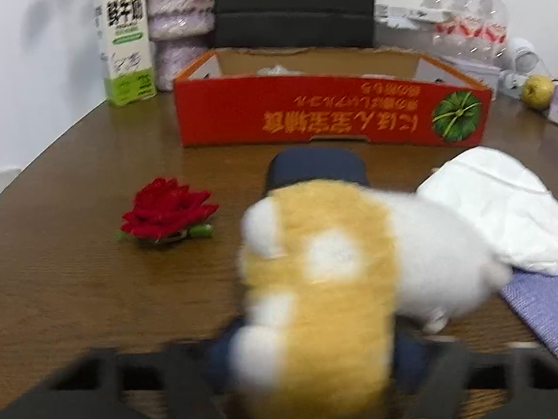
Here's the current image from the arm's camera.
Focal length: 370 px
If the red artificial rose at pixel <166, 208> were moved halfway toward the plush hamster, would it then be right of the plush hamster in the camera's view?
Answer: No.
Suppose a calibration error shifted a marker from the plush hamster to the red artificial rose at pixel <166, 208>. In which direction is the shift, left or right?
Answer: Left.
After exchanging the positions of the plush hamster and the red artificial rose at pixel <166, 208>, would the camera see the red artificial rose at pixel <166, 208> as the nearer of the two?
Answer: Yes.
